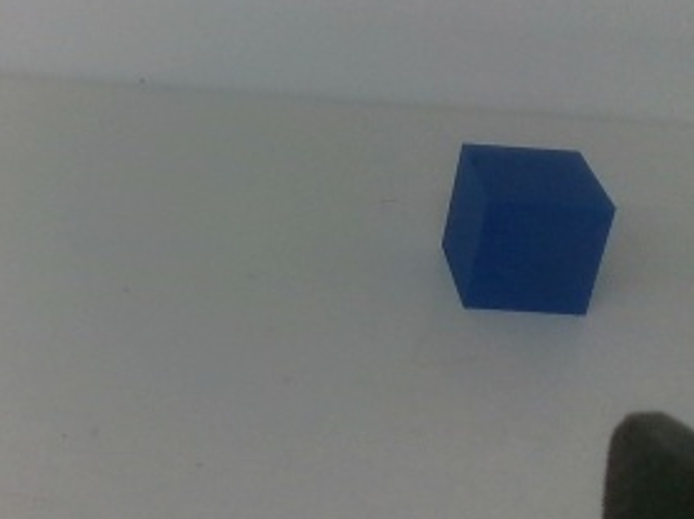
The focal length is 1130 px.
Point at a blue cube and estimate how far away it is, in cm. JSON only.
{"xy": [530, 205], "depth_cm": 43.6}
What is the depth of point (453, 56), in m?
0.64
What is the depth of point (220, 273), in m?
0.48
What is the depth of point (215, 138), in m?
0.60
